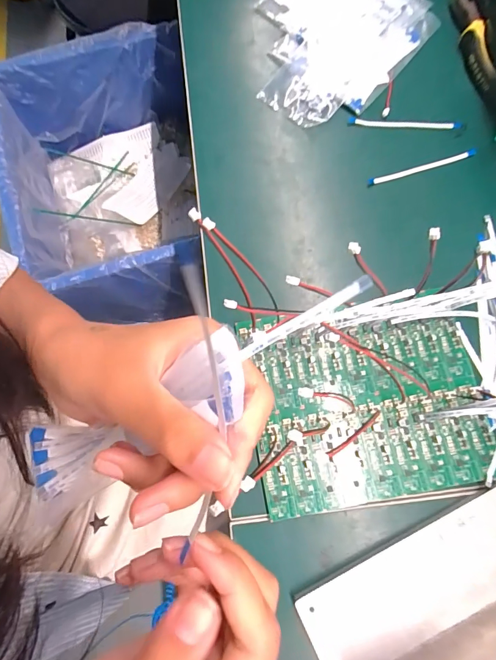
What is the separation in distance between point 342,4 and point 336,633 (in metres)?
0.603

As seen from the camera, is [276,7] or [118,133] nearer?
[276,7]

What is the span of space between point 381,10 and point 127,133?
0.507m

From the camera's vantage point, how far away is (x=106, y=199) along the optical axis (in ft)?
2.223

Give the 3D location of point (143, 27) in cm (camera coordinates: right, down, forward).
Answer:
(-16.8, -48.8, 59.2)

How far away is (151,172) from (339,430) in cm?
63.1

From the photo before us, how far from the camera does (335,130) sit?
0.386 meters

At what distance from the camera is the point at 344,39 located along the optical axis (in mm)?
397

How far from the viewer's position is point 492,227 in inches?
14.19

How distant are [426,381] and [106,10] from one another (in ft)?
2.760

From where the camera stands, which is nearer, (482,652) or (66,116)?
(482,652)

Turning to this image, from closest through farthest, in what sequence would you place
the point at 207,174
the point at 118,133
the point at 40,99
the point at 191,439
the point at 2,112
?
the point at 191,439 → the point at 207,174 → the point at 2,112 → the point at 40,99 → the point at 118,133

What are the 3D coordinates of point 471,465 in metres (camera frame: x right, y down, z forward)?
(0.184, 0.112, 0.304)

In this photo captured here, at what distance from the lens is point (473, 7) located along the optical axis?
0.406 m

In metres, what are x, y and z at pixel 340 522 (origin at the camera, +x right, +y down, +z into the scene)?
(0.075, 0.157, 0.299)

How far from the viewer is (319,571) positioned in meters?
0.294

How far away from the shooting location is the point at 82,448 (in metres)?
0.184

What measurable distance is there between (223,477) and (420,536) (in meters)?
0.246

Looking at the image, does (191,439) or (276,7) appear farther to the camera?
(276,7)

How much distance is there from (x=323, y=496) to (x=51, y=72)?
2.400 feet

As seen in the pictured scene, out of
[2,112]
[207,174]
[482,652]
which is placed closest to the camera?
[482,652]

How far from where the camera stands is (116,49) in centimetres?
59.6

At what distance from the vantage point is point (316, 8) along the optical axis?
41.3 centimetres
